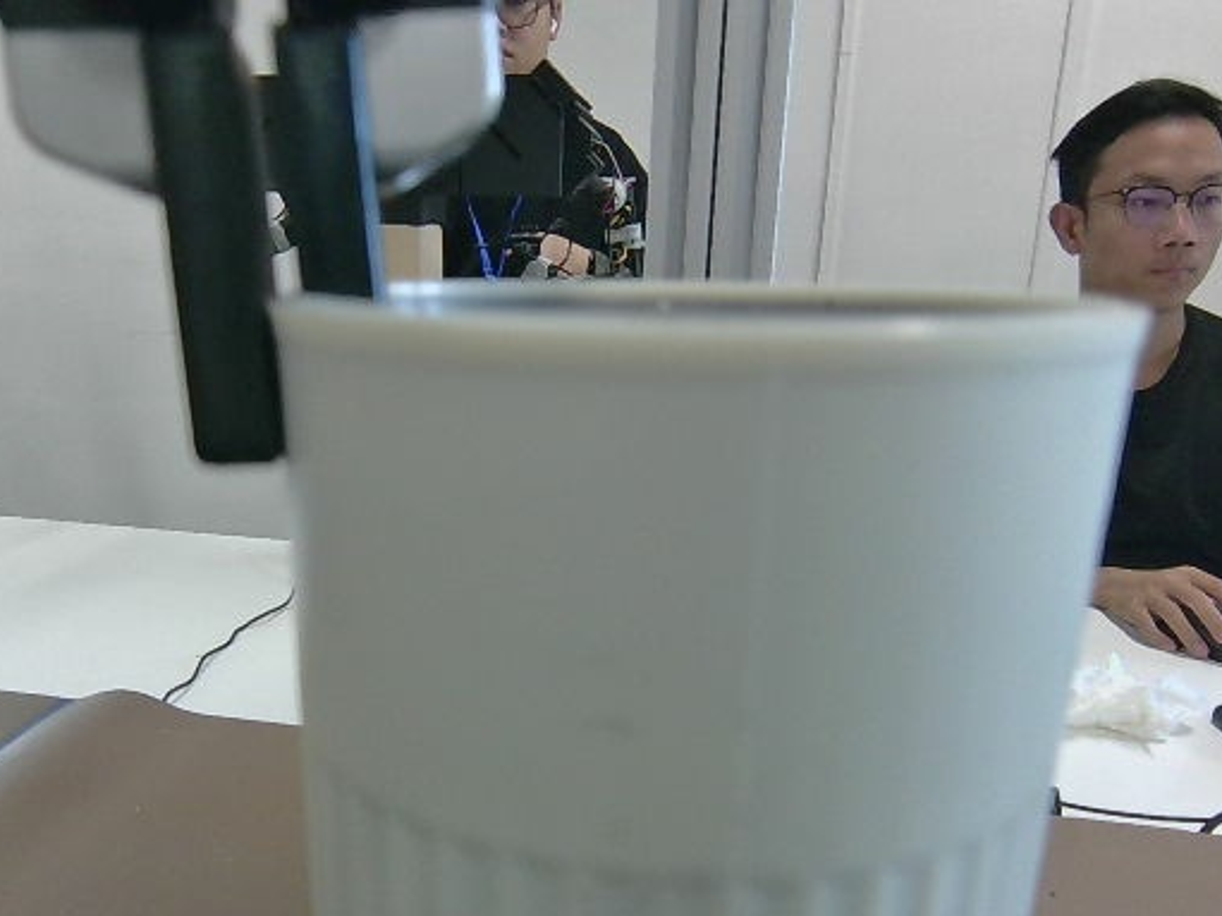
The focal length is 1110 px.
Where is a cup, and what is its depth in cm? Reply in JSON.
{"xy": [697, 579], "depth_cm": 14.3}
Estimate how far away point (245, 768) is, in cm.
63.1
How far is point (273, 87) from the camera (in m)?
0.205
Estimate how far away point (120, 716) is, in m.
0.688
